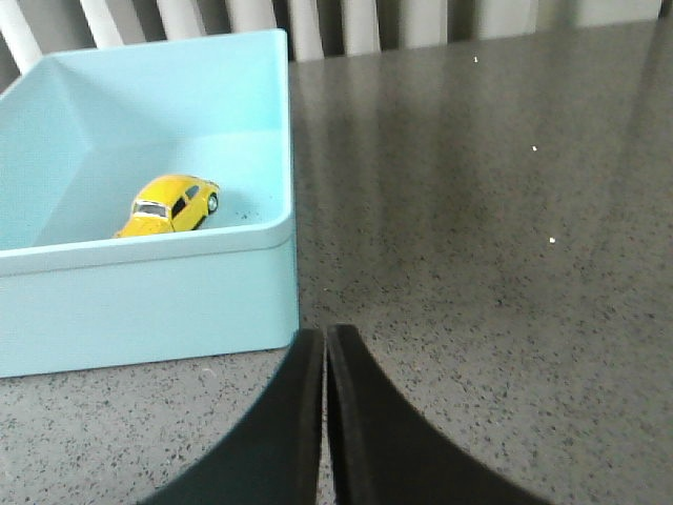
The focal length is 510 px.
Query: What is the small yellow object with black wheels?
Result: a toy car
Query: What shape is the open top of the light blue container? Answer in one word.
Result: rectangular
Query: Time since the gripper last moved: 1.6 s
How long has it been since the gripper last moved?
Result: It has been 1.6 s since the gripper last moved.
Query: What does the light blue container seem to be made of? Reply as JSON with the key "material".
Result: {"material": "plastic"}
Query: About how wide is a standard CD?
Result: about 12 cm
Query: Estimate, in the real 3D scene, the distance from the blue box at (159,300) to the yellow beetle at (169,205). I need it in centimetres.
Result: approximately 12.8 cm
